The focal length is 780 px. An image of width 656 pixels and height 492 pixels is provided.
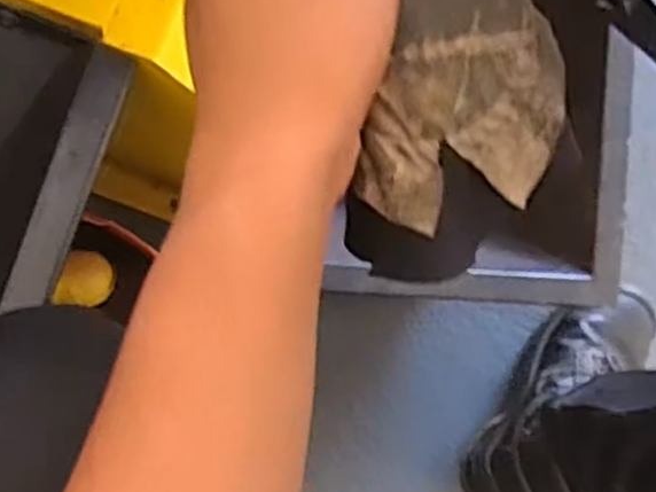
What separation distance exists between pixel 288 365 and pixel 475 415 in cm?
72.6

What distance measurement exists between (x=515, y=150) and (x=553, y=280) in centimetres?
55.7

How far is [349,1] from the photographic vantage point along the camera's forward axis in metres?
0.22

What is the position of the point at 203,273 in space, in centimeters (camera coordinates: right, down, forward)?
(-3.5, 0.8, 21.8)

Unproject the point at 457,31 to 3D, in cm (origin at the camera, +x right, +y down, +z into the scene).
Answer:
(3.7, -6.5, 26.5)

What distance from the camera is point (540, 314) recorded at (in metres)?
0.94

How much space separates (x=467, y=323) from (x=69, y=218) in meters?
0.56

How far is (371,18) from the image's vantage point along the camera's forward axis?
229 mm

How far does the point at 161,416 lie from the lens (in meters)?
0.21

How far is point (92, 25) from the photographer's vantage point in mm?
471

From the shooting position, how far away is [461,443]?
0.92 metres

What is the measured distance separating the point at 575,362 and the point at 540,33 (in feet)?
2.06

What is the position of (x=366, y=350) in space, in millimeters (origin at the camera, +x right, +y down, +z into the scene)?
(39, 117, 893)

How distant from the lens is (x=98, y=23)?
0.47m

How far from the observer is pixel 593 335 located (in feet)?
2.94

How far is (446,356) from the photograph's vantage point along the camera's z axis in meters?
0.92

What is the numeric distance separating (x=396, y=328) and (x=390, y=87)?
0.67 meters
